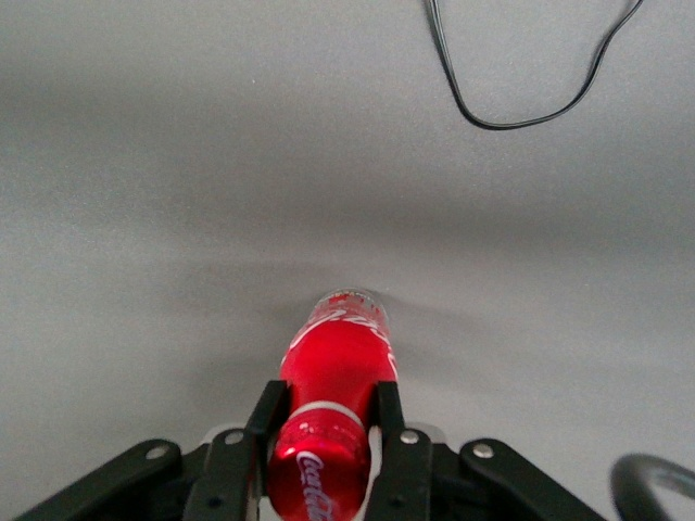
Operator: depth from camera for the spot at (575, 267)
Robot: 27.9 centimetres.
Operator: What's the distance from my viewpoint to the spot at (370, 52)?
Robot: 26.9 centimetres.
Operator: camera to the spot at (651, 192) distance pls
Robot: 27.5 centimetres.
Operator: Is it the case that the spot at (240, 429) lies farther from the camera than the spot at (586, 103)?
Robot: No.
